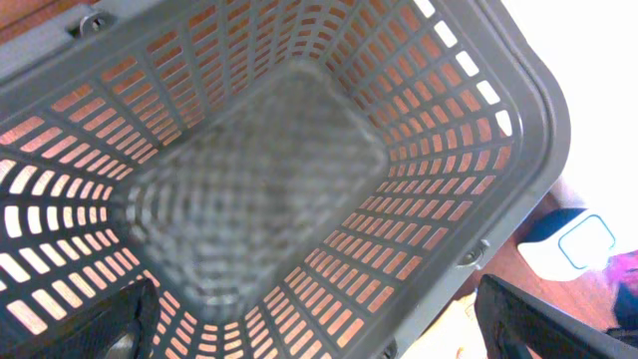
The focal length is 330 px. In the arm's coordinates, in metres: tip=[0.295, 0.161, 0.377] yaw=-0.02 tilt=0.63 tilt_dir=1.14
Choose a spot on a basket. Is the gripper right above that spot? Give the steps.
Basket: pixel (289, 156)
Where the gripper would land: (244, 233)
Offset right in the picture ≈ 0.061 m
Offset up in the picture ≈ 0.110 m
Picture right, in the arm's axes = (cos(yaw), sin(yaw)) = (cos(-0.02), sin(-0.02)) = (1.000, -0.020)
Picture up, in the arm's axes = (-sin(yaw), cos(yaw)) = (0.020, 1.000)
Move = offset right × picture right + offset up × picture up = 0.061 × (1.000, -0.020) + 0.110 × (0.020, 1.000) = (0.063, 0.109) m
Goal = tip + move = (0.295, 0.161) + (0.063, 0.109) = (0.358, 0.270) m
Length of the move = √(0.063² + 0.109²) = 0.126 m
Lined up (within 0.02 m)? 0.126 ≥ 0.02, so no
